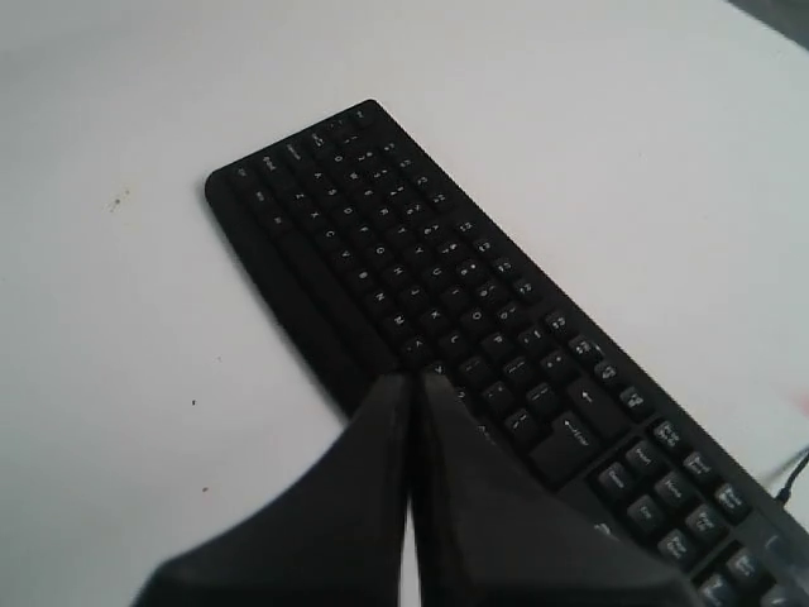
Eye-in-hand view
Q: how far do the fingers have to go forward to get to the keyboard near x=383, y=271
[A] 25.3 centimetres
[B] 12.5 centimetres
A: [A]
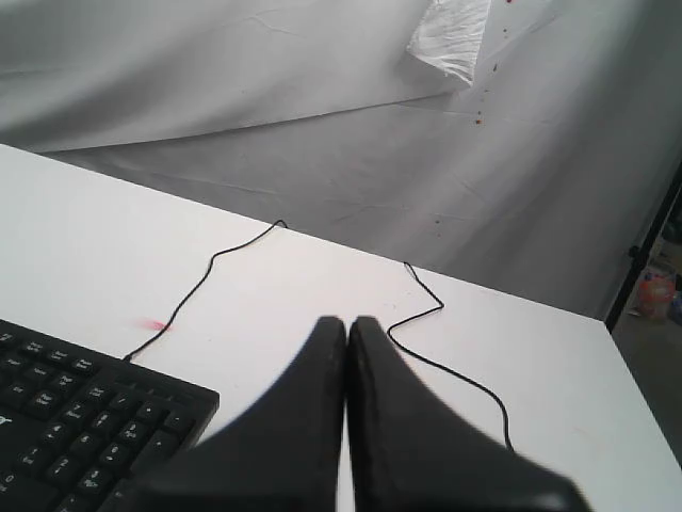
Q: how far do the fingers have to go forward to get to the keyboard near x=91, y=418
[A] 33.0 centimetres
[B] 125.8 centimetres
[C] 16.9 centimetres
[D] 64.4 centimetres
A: [C]
